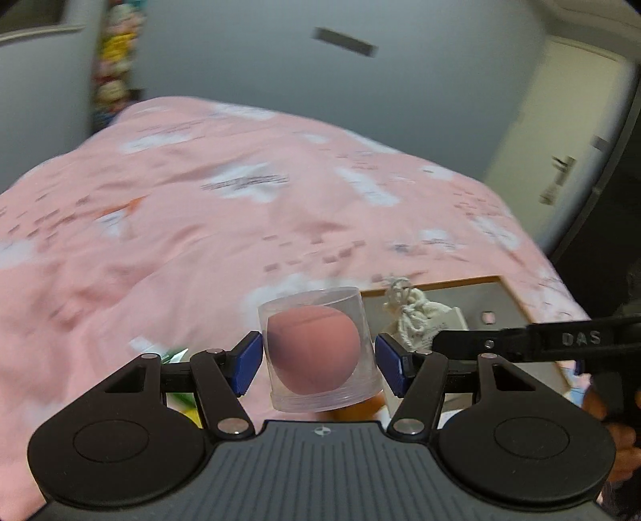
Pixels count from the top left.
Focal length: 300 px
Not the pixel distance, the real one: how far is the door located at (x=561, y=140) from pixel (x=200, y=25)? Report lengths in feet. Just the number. 9.1
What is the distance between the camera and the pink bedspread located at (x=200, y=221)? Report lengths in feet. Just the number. 1.5
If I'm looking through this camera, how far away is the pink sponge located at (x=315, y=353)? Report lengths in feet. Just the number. 0.4
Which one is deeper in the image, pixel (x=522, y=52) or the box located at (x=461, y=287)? pixel (x=522, y=52)
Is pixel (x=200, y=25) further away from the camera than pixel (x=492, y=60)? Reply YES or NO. NO
